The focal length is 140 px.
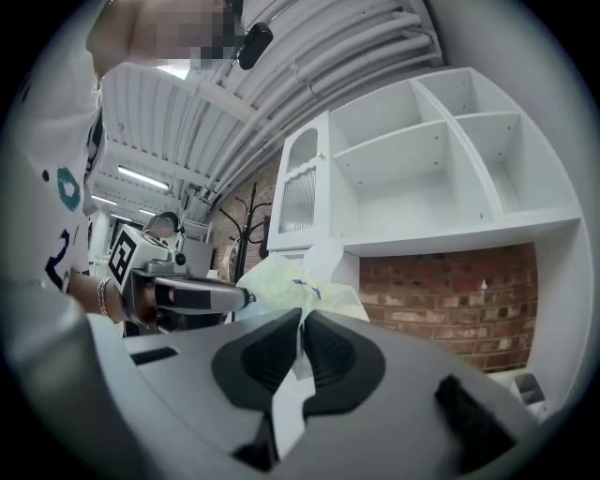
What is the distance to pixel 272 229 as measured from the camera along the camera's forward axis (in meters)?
0.586

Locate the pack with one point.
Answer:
[281,281]

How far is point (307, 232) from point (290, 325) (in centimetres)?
36.2

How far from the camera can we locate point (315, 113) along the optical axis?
107.6cm

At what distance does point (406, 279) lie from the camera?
0.476 meters

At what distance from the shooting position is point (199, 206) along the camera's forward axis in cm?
348.4

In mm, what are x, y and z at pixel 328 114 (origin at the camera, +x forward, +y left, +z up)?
(534, -127, 586)

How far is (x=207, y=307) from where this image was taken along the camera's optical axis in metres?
0.118

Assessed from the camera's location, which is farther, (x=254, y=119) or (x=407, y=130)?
(x=254, y=119)

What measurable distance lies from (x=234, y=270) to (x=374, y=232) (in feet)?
2.714

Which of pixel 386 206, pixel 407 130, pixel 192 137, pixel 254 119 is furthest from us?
pixel 192 137

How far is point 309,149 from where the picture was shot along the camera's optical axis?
1.811ft

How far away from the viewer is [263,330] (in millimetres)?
69

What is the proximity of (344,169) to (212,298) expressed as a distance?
0.578m

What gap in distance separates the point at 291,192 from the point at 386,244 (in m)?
0.414

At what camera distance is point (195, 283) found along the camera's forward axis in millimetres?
121

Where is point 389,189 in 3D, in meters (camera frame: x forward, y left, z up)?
(0.538, -0.380, 0.214)
